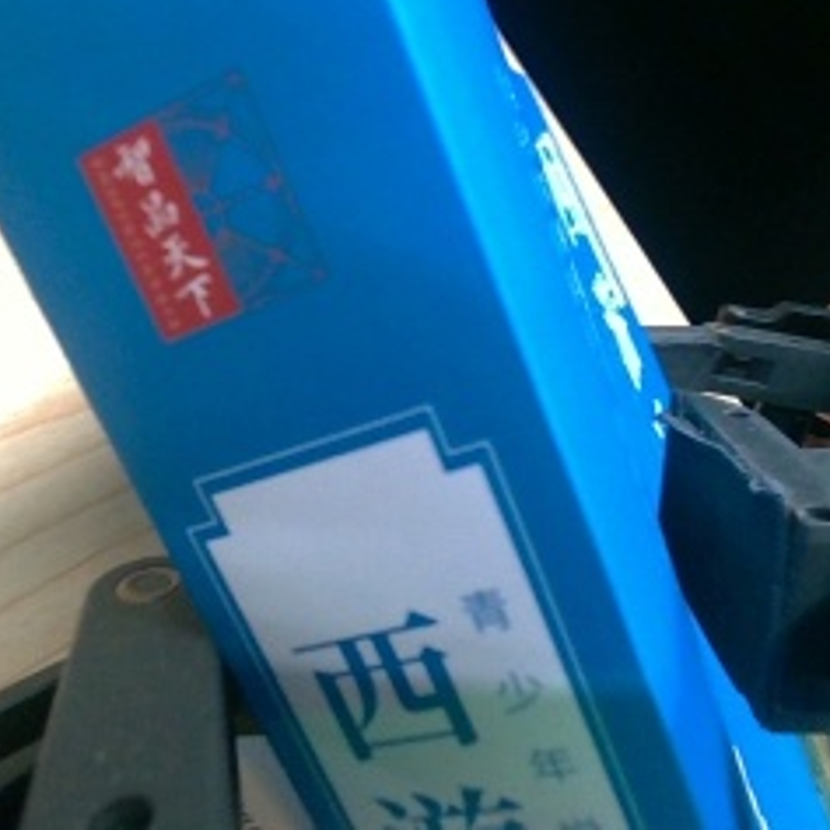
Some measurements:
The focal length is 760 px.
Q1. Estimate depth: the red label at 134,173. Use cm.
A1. Roughly 5.4cm from the viewpoint.

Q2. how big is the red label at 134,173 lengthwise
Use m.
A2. Roughly 0.014m.

